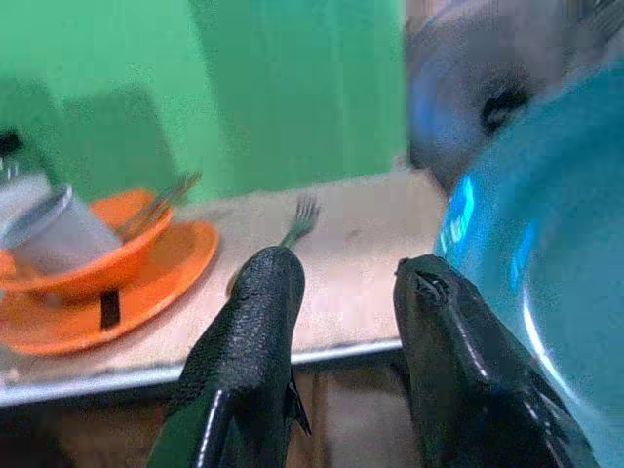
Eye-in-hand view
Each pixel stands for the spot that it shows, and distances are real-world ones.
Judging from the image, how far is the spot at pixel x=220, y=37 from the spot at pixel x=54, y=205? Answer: 279 mm
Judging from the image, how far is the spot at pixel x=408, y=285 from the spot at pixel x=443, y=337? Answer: 20 mm
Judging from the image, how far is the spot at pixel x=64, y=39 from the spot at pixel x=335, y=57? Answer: 342 mm
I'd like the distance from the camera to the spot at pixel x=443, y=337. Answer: 68 mm
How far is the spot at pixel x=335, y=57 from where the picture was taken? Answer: 507 mm
